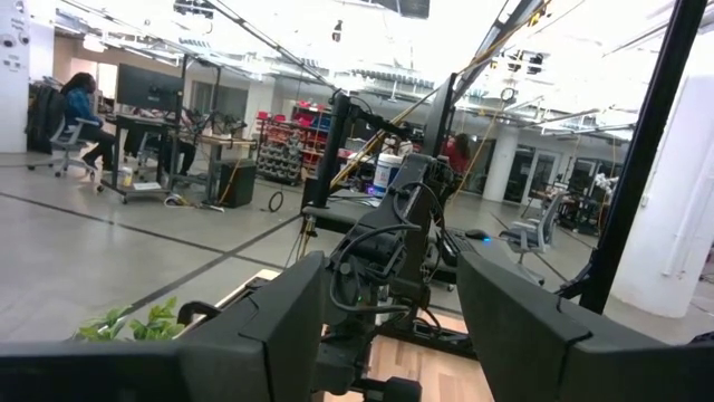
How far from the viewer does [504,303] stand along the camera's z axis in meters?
0.078

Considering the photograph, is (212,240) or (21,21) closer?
(212,240)

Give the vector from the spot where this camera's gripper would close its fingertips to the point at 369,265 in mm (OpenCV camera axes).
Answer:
(2, 55, 337)

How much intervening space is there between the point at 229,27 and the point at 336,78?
67.48 inches

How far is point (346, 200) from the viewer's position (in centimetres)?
151.2

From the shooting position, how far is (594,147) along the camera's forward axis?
16.293 feet

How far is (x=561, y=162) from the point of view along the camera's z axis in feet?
16.740

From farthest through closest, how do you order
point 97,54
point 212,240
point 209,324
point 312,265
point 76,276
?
point 97,54
point 212,240
point 76,276
point 312,265
point 209,324

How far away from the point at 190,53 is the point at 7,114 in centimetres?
238.1

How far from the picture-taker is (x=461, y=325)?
2.961ft

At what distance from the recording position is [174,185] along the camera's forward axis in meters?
4.675

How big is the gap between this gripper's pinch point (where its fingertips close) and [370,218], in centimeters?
39.5

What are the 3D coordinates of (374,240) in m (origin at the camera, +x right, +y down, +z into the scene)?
(0.018, 0.046, 0.466)

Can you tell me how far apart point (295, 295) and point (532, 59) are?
223.71 inches

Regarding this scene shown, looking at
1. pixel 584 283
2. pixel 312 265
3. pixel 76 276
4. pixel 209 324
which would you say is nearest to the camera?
pixel 209 324

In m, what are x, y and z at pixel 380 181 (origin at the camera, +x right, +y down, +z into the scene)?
(0.096, -0.107, 1.676)

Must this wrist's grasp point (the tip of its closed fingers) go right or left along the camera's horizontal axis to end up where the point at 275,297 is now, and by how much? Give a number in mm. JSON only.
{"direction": "left", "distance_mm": 28}

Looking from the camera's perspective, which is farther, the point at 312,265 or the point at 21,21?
the point at 21,21

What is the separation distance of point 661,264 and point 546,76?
9.085 ft

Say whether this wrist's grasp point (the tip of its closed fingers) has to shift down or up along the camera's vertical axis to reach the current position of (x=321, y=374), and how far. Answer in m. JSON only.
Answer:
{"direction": "down", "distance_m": 0.157}

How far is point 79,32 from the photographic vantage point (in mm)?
5028

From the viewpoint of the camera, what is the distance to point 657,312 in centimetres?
335.3

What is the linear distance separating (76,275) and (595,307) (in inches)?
115.37

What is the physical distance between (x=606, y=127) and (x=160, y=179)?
230.44 inches

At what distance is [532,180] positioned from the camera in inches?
202.79

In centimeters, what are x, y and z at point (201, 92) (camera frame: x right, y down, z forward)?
(-240.0, -169.9, 542.9)

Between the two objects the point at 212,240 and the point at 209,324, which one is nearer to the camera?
the point at 209,324
